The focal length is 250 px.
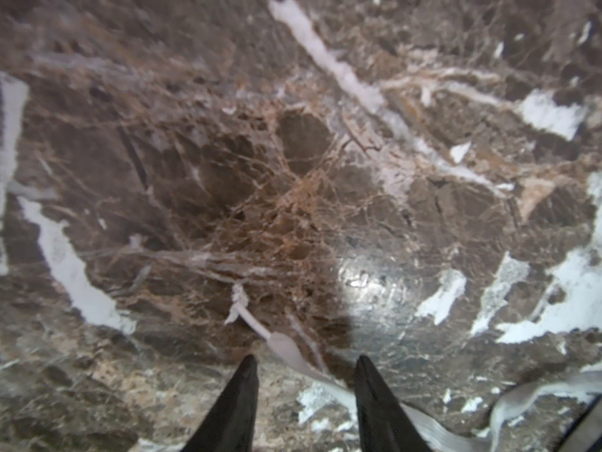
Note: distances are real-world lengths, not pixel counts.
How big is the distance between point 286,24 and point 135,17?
3.7cm

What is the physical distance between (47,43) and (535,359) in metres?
0.21

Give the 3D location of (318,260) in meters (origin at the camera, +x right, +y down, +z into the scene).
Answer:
(0.006, 0.012, 0.090)

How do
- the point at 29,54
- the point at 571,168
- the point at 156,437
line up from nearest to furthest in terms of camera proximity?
the point at 29,54
the point at 571,168
the point at 156,437

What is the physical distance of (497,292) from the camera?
0.337ft

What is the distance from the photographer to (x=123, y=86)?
6.7 cm

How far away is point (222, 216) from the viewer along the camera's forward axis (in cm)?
8.1

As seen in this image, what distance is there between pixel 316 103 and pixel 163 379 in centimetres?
11.1

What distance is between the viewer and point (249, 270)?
88 millimetres

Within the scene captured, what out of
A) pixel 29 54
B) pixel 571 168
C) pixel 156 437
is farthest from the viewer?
pixel 156 437

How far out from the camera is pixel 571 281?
105mm

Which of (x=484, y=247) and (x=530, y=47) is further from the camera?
(x=484, y=247)

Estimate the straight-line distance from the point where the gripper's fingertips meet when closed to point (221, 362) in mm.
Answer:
32

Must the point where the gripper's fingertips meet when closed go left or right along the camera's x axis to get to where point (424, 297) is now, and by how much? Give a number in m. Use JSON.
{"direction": "right", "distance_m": 0.049}

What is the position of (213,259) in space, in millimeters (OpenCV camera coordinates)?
(-30, 11, 86)

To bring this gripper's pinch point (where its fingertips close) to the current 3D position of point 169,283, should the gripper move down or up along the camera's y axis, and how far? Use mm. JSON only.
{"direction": "up", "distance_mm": 33}

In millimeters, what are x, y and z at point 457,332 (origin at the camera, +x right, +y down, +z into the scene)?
(67, 43, 108)

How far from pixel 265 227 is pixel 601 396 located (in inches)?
7.81

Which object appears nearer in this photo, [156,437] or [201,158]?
[201,158]

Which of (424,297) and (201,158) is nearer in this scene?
(201,158)

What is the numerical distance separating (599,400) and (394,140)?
0.591 ft

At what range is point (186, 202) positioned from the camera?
0.08 metres

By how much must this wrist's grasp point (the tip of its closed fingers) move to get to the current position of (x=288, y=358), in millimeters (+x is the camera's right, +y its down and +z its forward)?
(-5, -1, 9)

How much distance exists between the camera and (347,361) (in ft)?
0.35

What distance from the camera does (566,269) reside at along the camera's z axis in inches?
4.03

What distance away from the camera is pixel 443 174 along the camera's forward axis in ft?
0.27

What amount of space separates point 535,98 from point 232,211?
101mm
